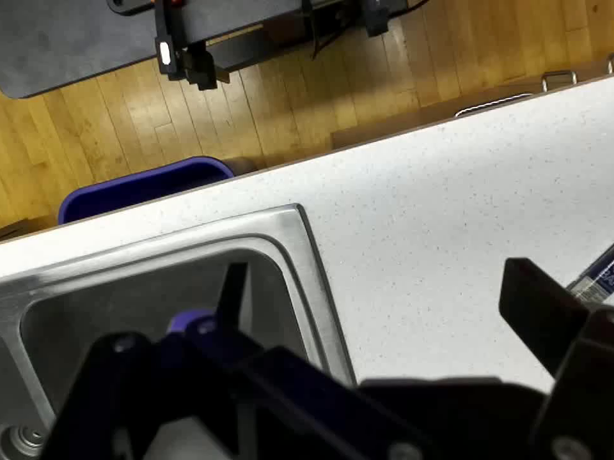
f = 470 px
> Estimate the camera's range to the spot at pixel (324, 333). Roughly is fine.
57 cm
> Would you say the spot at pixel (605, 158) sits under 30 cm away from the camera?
nope
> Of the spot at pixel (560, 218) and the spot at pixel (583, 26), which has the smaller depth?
the spot at pixel (560, 218)
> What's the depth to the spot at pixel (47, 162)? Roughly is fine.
141 cm
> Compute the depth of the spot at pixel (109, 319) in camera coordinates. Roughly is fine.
71 cm
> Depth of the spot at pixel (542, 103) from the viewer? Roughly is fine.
49 cm
